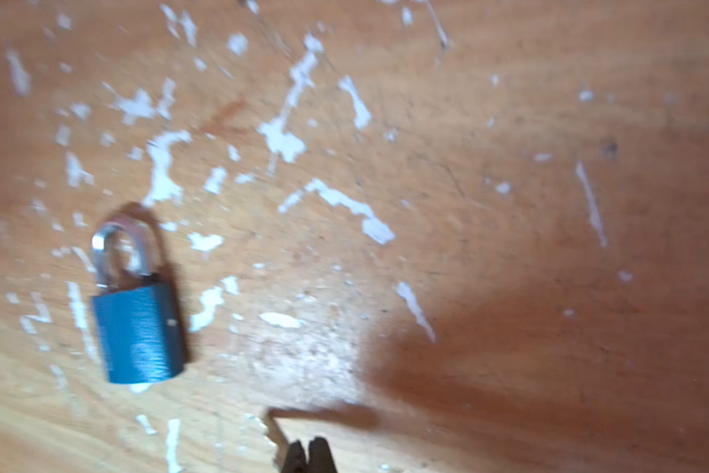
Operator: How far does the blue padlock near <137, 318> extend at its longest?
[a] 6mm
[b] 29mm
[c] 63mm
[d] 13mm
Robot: [c] 63mm
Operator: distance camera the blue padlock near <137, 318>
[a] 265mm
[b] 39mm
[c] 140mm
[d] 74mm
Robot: [c] 140mm
